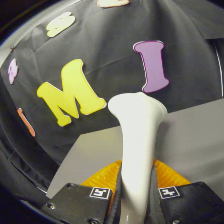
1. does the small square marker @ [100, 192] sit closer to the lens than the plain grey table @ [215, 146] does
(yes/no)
Yes.
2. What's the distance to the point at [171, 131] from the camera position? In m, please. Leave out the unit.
0.208
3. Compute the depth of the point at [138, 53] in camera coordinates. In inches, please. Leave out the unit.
15.6
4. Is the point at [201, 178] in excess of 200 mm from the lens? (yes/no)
No.
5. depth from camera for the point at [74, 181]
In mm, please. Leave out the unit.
182
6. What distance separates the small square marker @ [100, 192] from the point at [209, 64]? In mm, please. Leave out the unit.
597
